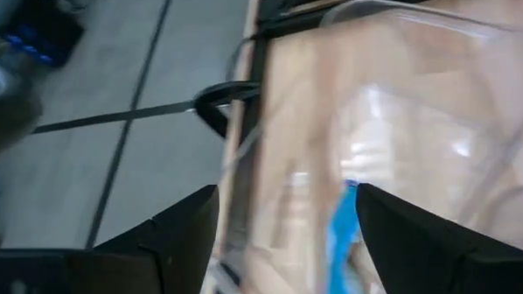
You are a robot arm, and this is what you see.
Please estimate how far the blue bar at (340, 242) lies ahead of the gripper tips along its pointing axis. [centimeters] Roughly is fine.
11 cm
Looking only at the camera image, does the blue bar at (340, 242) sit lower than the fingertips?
yes
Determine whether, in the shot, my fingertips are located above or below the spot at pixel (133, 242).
above
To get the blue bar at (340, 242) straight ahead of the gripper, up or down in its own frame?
down
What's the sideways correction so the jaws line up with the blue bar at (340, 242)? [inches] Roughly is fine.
right 2 in
